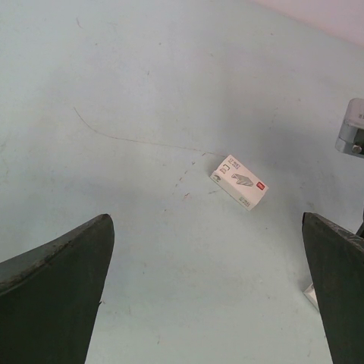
Input: Is the gripper going to be short of the small white labelled box at x=237, y=182 even after moving 0.3 m in the direction it points? Reply YES or NO.
Output: NO.
Input: Is the small white labelled box at x=237, y=182 within 0.05 m of the gripper's line of approach? Reply YES or NO.
Output: NO.
